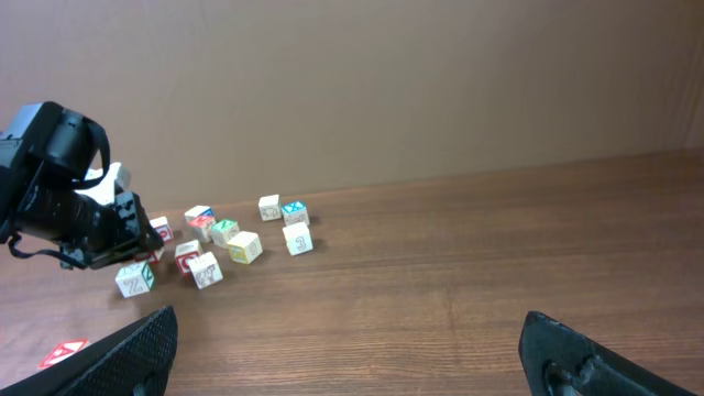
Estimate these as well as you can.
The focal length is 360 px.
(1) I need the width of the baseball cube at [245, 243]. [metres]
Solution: roughly 0.044 metres
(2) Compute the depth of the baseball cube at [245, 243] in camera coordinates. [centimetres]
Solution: roughly 46.2 centimetres
